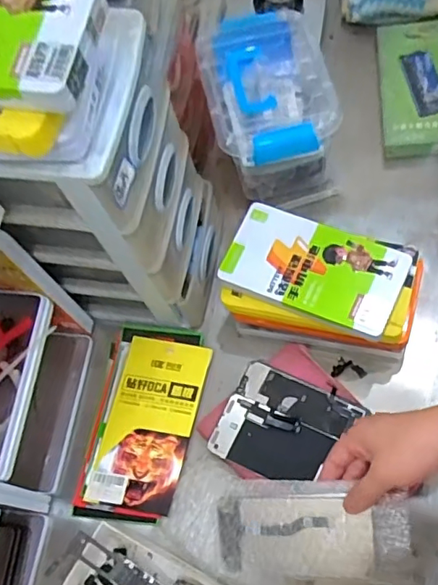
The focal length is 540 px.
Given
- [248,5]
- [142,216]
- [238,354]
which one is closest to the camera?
[142,216]

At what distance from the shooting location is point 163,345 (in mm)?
624

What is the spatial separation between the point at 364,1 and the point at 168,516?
682 mm

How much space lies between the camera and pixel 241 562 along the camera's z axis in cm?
46.7

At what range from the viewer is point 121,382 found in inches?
24.18

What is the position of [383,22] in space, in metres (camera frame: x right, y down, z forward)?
(0.223, -0.344, 0.779)

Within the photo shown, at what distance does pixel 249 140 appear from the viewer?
1.978ft

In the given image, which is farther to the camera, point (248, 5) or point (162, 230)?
point (248, 5)

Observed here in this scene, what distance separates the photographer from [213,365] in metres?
0.61

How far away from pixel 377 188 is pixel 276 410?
0.32 meters

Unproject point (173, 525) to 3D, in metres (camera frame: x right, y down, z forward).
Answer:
(-0.048, 0.236, 0.528)

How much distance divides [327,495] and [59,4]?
394 mm

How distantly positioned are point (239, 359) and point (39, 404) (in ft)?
0.73

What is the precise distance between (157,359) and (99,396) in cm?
7.6

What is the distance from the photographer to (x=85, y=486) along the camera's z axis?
56.6cm

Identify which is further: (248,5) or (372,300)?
(248,5)

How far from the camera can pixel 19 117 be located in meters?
0.40

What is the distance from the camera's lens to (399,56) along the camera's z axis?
28.73 inches

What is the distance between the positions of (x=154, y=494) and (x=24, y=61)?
37.3cm

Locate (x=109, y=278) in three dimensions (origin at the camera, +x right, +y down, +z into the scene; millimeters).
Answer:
(-105, -8, 586)

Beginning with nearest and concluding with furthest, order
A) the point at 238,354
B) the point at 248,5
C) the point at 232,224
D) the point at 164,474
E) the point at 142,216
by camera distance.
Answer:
the point at 142,216, the point at 164,474, the point at 238,354, the point at 232,224, the point at 248,5

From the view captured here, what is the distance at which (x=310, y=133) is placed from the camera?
590 mm

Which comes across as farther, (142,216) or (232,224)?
(232,224)
